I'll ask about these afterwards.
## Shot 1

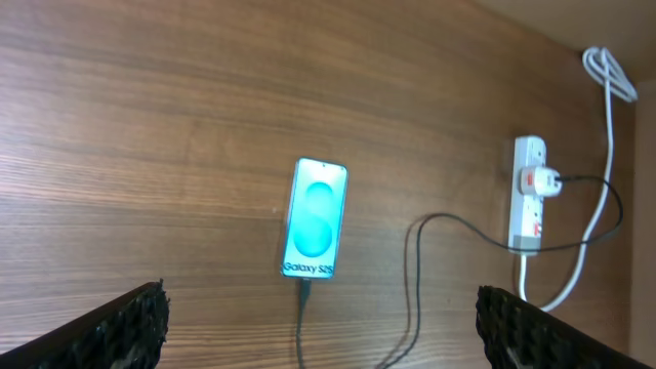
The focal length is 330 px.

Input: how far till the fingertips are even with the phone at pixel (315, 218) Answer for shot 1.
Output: 0.284 m
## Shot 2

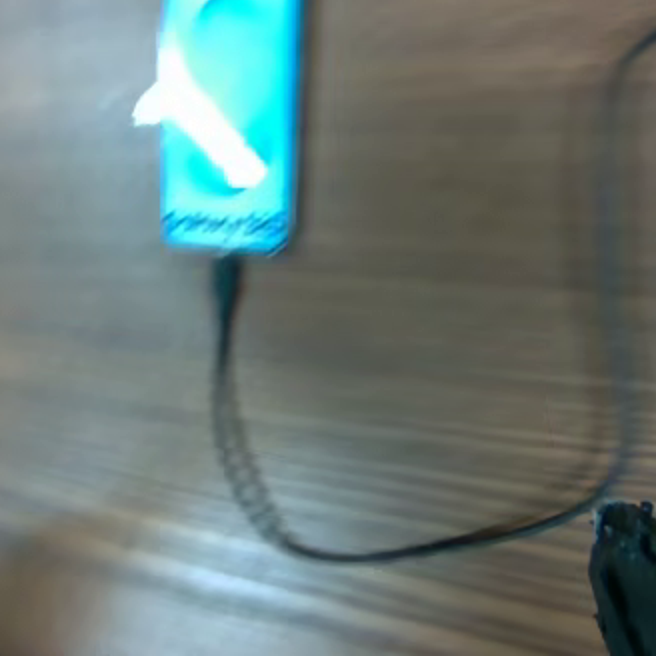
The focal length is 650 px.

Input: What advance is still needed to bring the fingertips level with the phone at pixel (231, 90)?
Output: 0.245 m
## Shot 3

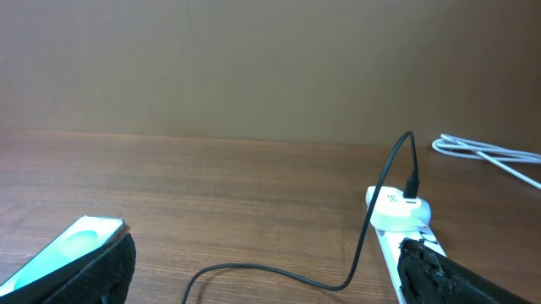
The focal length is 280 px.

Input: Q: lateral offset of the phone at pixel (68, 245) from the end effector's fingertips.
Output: left: 0.243 m
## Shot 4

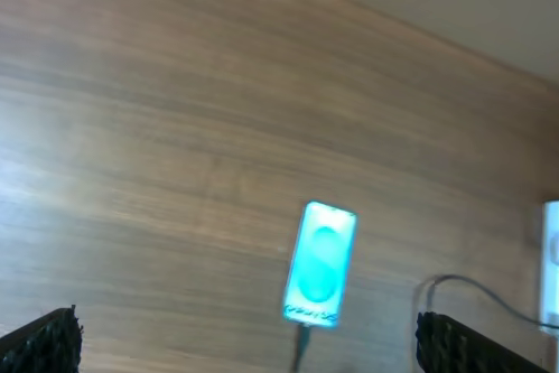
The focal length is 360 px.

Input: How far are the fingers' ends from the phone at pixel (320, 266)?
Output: 0.362 m
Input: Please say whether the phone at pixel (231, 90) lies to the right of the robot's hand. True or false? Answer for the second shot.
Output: false
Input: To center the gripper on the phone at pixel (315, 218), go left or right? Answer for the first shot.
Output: left
